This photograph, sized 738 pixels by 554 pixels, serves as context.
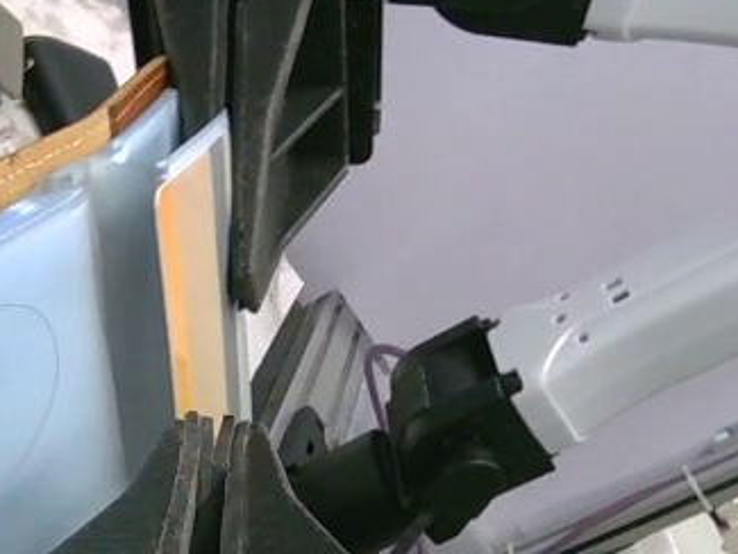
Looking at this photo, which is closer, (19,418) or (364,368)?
(19,418)

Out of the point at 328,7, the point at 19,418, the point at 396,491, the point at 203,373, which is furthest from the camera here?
the point at 396,491

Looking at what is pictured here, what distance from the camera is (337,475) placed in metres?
0.473

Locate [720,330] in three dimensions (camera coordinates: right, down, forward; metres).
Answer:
(0.158, 0.025, 0.423)

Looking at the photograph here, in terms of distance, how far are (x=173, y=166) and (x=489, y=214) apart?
60.6cm

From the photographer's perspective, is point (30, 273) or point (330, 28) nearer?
point (30, 273)

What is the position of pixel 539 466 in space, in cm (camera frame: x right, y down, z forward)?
(8.3, 9.5, 45.1)

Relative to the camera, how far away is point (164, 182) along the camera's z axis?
156 millimetres

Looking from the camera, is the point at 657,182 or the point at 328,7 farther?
the point at 657,182

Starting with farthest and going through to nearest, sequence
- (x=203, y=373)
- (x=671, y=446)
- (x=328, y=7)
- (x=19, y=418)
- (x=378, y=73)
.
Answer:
(x=671, y=446)
(x=378, y=73)
(x=328, y=7)
(x=203, y=373)
(x=19, y=418)

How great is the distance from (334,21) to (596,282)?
0.253m

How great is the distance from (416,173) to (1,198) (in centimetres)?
62.4

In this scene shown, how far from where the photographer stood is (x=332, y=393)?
2.160 ft

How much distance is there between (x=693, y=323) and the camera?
42.1 centimetres

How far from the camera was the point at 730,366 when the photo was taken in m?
0.773

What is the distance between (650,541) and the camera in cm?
83.2

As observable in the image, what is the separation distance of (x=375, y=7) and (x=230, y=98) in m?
0.058

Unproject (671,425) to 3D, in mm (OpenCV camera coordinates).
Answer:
(256, 129, 792)

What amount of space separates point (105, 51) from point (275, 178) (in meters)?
0.448

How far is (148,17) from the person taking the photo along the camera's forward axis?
0.246 metres

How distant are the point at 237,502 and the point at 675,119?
674mm

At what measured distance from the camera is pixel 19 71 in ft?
1.482

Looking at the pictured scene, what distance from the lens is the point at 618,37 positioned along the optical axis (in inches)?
13.37
